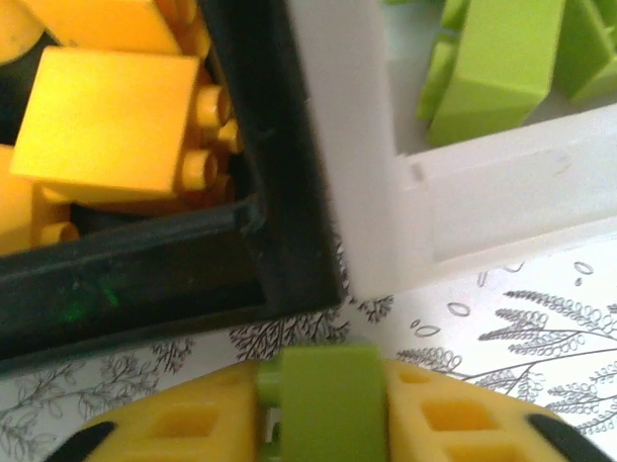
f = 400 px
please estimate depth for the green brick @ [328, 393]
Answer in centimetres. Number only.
7

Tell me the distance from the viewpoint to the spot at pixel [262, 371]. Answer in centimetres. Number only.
8

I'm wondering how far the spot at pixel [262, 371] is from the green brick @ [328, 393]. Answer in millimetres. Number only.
15

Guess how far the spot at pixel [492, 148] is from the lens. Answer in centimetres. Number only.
6

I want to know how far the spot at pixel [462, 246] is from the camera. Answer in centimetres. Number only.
7

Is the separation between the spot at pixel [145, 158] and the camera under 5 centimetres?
Nope.

